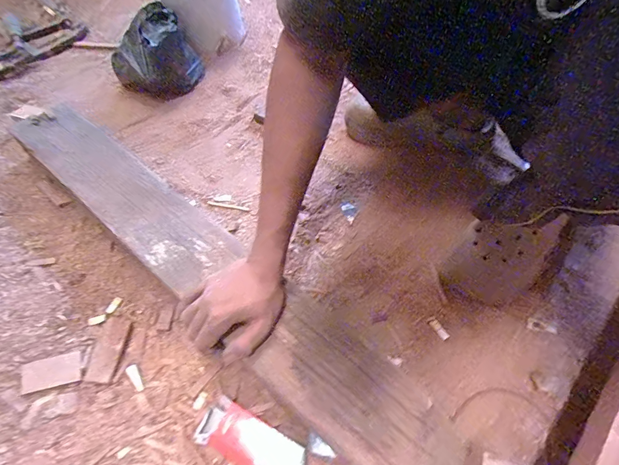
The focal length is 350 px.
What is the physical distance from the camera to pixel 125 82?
71.6cm

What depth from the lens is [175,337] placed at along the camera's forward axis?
493 mm

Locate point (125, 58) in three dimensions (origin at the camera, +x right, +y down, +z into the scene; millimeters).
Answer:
(-375, -354, 705)

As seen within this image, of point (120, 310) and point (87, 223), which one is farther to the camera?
point (87, 223)

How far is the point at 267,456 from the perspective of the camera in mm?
390

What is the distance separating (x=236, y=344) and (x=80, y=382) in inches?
9.44

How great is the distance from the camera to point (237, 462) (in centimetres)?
40.1

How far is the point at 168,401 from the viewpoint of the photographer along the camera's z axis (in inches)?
17.49

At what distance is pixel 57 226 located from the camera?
1.991ft

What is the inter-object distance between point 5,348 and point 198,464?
0.306 m

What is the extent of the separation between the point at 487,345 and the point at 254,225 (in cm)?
39.6

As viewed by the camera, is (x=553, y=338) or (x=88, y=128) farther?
(x=88, y=128)

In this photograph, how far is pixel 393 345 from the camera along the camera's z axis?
472 mm

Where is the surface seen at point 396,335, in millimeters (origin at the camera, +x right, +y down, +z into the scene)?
(122, 142, 481)

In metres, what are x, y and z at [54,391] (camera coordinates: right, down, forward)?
(-0.326, 0.203, 0.443)

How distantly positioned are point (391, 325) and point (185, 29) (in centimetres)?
74.7

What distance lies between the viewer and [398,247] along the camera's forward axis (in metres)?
0.564

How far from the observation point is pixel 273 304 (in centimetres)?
40.1

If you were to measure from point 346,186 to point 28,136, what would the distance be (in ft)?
1.926

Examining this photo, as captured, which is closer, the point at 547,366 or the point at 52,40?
the point at 547,366

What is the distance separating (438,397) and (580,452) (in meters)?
0.145

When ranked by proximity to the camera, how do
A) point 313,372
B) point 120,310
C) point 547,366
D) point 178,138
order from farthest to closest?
point 178,138, point 120,310, point 547,366, point 313,372

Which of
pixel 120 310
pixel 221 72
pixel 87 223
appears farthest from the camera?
pixel 221 72
